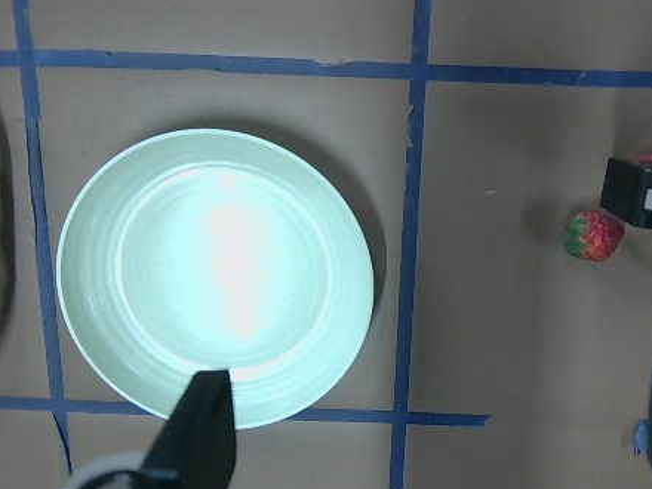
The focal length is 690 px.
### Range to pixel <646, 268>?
17.3 inches.

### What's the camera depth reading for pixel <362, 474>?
19.9 inches.

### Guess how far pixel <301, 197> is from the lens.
17.0 inches.

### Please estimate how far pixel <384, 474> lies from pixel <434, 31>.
12.2 inches.

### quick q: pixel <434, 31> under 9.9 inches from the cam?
No.

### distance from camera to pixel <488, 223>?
17.3 inches.

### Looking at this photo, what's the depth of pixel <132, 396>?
18.6 inches.

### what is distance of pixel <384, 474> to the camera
19.8 inches.

